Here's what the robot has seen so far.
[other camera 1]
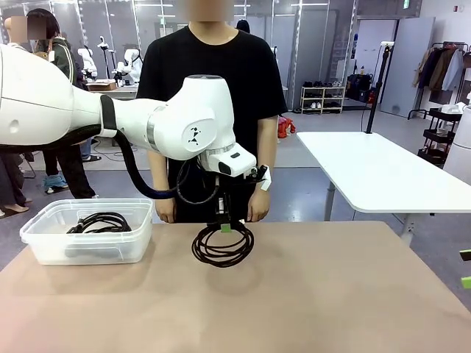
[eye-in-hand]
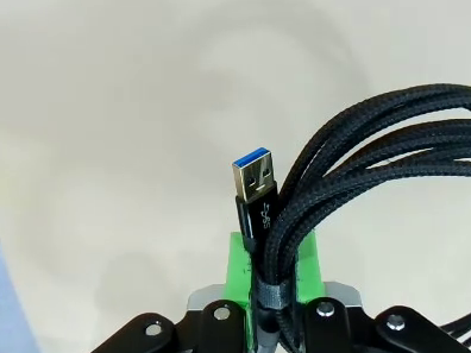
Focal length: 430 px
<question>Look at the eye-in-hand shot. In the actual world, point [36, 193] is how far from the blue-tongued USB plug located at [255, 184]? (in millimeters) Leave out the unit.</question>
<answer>290</answer>
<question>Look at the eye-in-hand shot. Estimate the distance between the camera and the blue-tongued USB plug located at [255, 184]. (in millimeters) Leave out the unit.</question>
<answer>136</answer>
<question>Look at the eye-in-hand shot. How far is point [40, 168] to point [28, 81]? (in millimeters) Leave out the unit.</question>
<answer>75</answer>
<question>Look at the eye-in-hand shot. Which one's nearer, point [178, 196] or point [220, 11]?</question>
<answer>point [220, 11]</answer>
